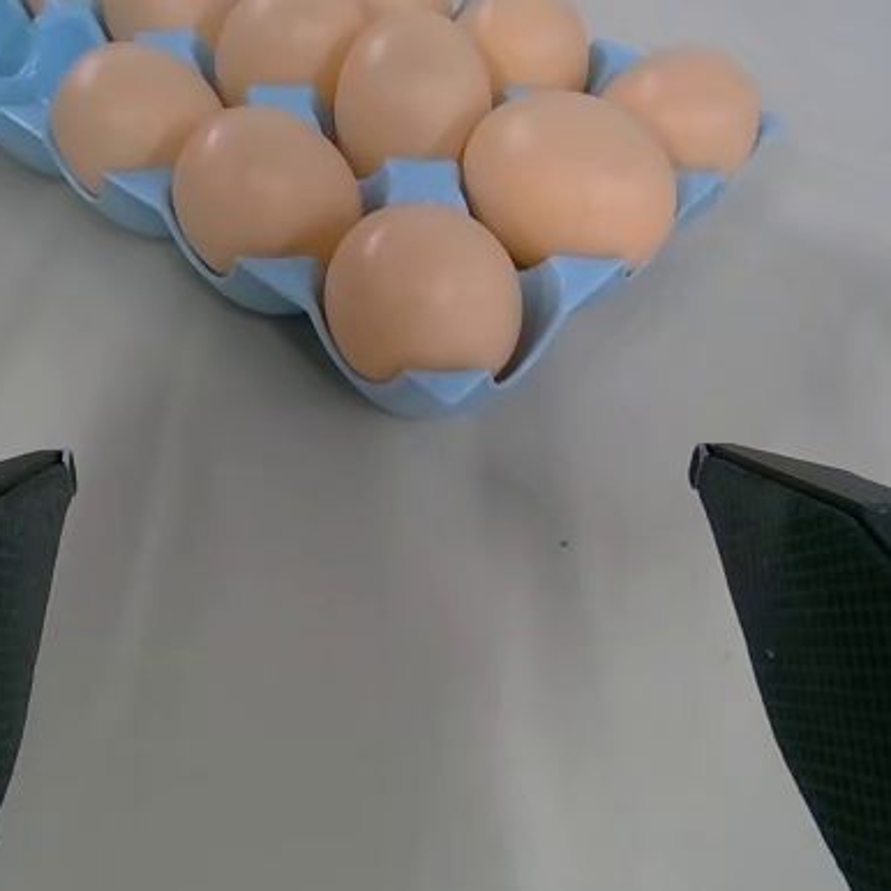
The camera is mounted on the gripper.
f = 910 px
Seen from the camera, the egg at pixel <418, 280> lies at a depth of 178 mm.
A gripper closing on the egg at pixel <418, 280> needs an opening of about 40 mm.
